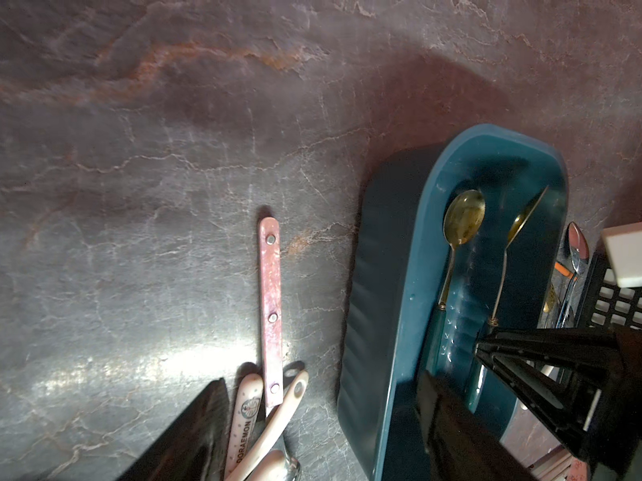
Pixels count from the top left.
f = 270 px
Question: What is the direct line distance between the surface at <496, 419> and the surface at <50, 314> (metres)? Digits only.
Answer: 0.342

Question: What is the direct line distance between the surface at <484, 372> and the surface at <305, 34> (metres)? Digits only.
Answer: 0.300

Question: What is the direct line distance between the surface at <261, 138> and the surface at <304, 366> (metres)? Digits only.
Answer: 0.149

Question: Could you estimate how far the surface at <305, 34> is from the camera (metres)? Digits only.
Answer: 0.152

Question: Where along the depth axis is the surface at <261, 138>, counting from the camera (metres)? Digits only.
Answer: 0.152

